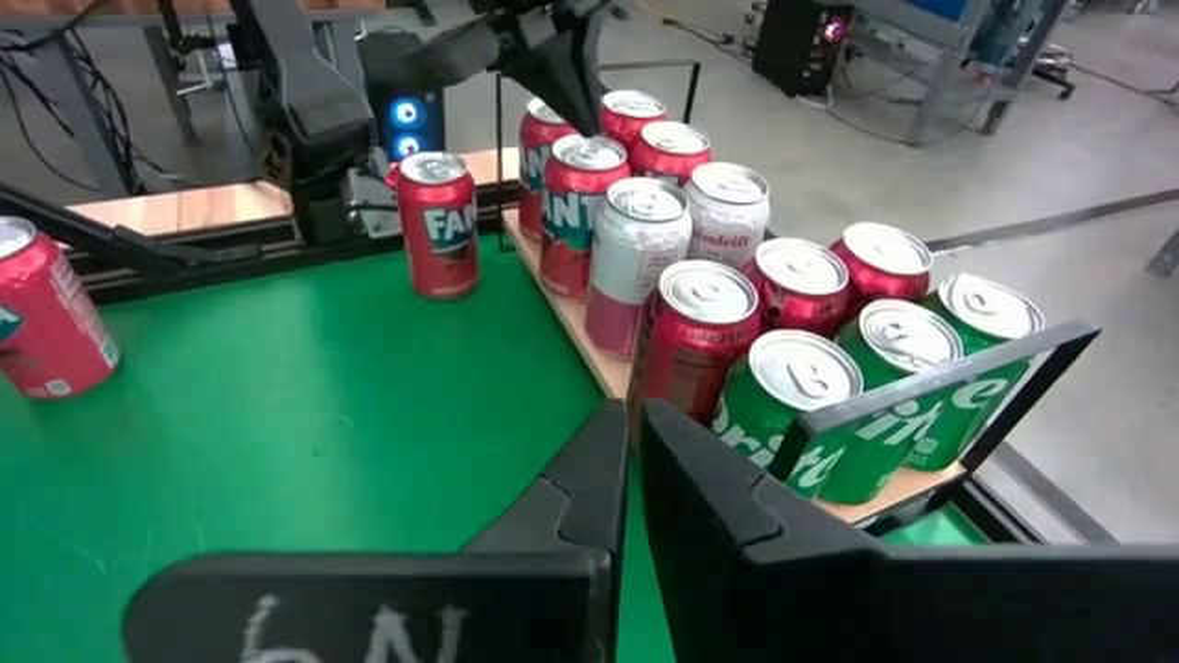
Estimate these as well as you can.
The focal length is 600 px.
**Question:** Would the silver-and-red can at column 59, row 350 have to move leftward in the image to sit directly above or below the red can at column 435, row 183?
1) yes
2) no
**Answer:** 2

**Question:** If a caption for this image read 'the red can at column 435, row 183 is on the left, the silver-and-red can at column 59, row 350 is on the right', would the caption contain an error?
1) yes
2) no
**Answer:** 1

